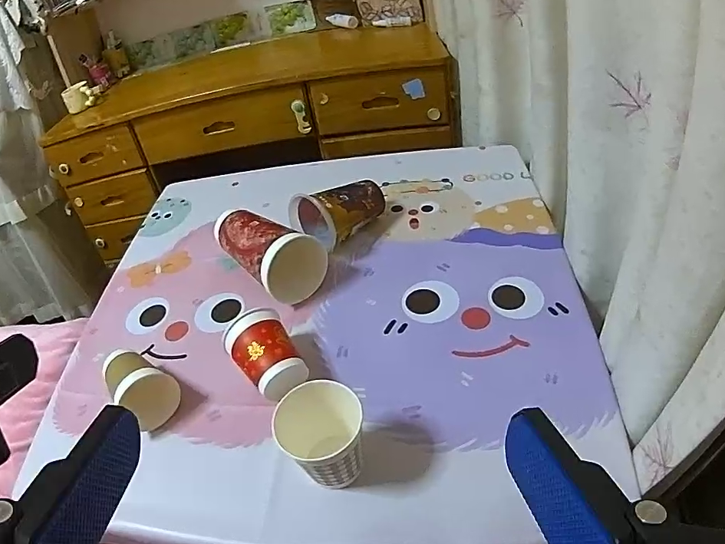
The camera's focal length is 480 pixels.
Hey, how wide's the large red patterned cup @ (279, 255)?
Around 8.1 centimeters across.

